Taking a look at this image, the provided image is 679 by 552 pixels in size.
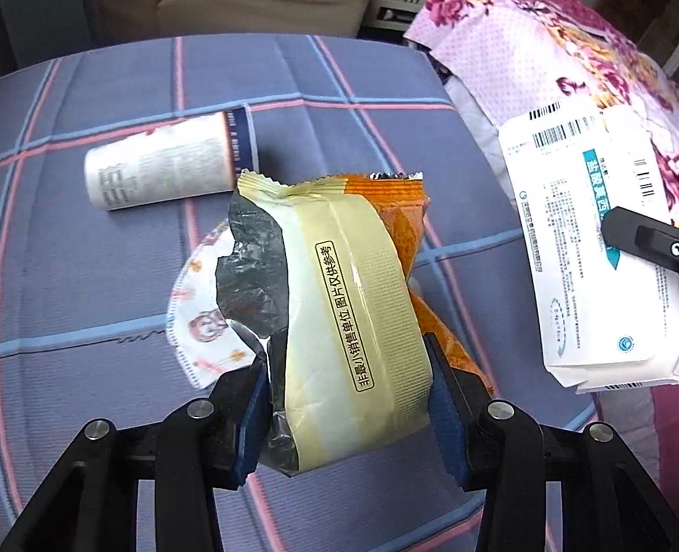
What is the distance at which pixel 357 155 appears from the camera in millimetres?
268

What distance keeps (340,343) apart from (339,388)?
0.011 metres

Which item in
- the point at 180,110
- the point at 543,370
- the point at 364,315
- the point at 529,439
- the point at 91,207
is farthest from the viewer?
the point at 180,110

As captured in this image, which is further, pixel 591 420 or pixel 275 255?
pixel 591 420

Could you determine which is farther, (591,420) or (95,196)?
(591,420)

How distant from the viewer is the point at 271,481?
15.9 centimetres

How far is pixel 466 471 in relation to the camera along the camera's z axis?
59 mm

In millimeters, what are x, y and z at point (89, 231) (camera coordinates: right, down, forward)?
(-164, -26, 190)

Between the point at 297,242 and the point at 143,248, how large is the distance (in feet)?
0.498

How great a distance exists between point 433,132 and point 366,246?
26.5 cm

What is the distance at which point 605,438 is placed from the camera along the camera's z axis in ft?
0.183

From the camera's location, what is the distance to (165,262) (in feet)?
0.645

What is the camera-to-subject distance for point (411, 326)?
0.090 m

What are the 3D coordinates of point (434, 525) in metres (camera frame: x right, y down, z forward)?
(0.053, 0.144, 0.163)

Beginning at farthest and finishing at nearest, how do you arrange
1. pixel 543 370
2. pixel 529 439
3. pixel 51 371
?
pixel 543 370 → pixel 51 371 → pixel 529 439

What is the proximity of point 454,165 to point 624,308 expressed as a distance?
0.209 metres

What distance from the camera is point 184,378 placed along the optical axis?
6.75 inches

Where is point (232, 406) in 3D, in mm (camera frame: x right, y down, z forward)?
(-25, 30, 76)

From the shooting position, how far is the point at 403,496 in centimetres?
16.8

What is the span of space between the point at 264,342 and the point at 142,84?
0.299 meters

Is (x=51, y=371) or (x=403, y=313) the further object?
(x=51, y=371)

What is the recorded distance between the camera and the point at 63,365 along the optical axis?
15.2 cm
